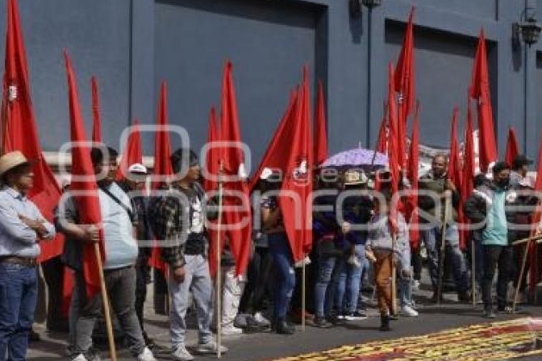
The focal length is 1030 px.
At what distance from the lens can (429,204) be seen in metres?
13.1

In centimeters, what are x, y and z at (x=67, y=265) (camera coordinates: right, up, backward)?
(-159, -67, -806)

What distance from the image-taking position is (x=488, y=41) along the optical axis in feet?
60.1

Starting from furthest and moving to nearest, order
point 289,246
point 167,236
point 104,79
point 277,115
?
1. point 277,115
2. point 104,79
3. point 289,246
4. point 167,236

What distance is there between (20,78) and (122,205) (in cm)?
137

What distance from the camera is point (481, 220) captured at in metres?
11.7

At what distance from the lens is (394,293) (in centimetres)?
1064

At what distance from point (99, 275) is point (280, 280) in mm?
2825

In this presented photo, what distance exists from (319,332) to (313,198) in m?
1.45

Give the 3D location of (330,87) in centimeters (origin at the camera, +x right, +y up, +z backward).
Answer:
(87, 136, -1504)

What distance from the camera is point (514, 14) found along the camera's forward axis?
18.8m

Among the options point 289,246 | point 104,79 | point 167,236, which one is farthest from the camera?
point 104,79

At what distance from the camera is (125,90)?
1241 centimetres

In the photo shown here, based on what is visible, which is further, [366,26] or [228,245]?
[366,26]

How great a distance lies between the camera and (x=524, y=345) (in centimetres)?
937

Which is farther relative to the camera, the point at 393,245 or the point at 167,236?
the point at 393,245

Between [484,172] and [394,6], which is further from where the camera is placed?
[394,6]

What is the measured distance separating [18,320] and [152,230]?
1665mm

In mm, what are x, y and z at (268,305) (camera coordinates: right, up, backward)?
(-33, -1483, -12145)

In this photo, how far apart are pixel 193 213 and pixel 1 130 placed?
1829 millimetres

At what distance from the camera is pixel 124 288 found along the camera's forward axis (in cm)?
811

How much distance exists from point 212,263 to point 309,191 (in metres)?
1.47

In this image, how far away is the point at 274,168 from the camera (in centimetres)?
1039
